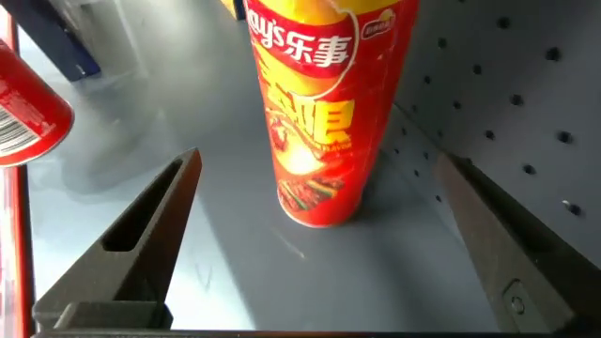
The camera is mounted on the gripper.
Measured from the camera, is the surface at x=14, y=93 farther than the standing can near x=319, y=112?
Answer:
Yes.
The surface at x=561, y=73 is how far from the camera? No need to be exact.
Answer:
It's 126 mm away.
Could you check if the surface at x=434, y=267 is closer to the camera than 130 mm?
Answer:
No.
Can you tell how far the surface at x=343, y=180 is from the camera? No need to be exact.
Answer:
183 mm or so.
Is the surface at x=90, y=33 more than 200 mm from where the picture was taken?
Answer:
Yes.
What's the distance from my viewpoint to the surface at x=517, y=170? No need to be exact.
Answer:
165 mm, roughly.
